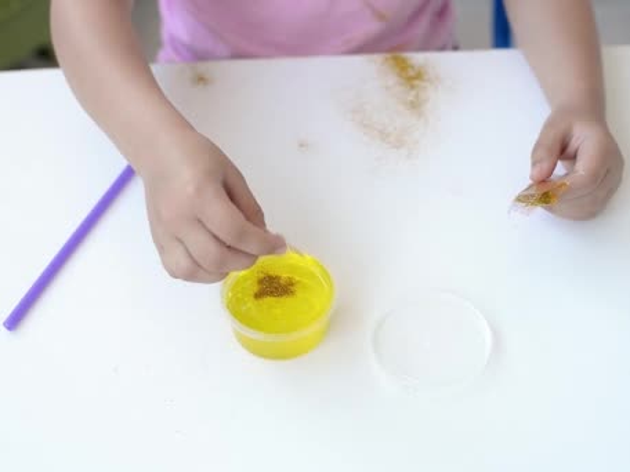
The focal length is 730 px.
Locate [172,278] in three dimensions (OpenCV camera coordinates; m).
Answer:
(-0.12, 0.03, 0.59)

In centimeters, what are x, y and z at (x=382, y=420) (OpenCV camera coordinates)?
(5, 13, 52)

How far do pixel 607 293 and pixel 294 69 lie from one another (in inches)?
14.1

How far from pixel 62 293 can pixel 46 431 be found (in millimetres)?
115

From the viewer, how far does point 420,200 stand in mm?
644

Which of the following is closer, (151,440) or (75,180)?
(151,440)

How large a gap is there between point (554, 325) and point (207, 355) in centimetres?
27

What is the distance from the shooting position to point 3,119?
700 mm

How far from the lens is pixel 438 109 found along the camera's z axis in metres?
0.71

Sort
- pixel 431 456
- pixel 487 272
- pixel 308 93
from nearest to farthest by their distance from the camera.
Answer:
pixel 431 456 < pixel 487 272 < pixel 308 93

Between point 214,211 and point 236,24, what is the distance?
1.21 feet

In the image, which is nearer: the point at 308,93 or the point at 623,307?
the point at 623,307

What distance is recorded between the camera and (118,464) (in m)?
0.50

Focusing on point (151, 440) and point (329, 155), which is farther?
point (329, 155)

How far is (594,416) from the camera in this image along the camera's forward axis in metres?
0.53

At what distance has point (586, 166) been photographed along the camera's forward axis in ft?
2.00

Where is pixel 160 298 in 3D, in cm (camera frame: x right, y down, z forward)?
(-12, 5, 58)

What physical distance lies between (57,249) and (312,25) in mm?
386

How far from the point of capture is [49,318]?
1.88 feet

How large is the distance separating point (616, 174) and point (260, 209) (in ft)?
1.03

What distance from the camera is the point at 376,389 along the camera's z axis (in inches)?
21.2

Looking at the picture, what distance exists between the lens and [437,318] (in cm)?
58

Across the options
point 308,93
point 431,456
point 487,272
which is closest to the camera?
point 431,456
